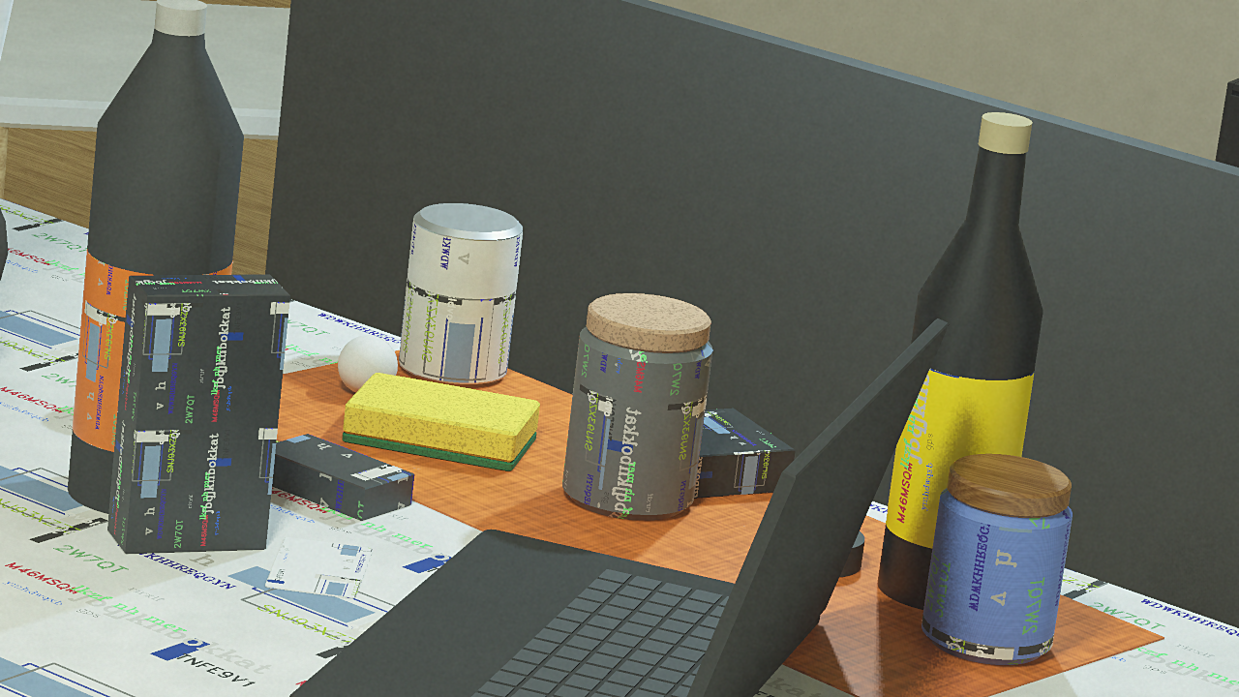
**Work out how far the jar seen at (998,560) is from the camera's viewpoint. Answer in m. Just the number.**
2.62

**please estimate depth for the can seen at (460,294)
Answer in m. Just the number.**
3.00

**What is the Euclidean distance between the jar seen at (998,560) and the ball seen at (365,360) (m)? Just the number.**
0.53

